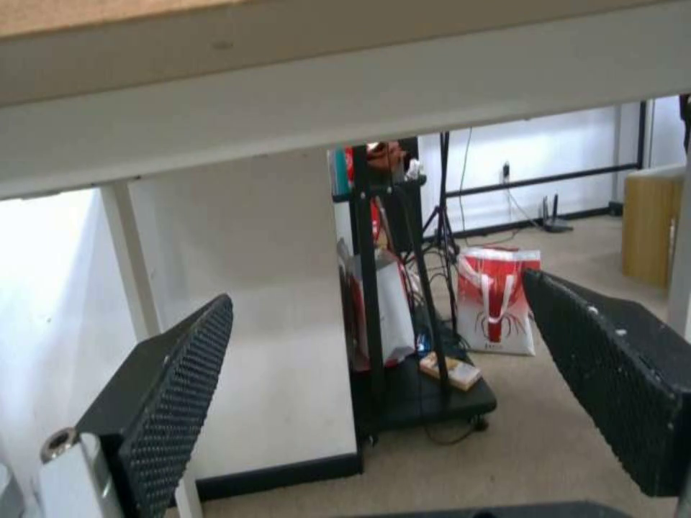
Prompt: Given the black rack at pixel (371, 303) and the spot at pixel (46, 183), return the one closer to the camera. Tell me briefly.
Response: Closer: the spot at pixel (46, 183)

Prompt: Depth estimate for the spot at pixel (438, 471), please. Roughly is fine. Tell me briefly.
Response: About 37 inches from the camera.

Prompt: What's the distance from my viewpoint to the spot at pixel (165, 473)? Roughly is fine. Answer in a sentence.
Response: The spot at pixel (165, 473) sits about 3 inches away.

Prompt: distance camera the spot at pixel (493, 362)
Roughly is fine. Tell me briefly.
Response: Estimated at 53 inches.

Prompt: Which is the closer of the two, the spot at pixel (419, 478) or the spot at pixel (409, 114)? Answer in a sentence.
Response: I'd say the spot at pixel (409, 114).

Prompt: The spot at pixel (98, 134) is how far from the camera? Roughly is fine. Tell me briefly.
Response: About 9 inches from the camera.

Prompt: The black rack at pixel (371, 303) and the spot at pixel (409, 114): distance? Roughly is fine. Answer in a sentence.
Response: My estimate is 31 inches.

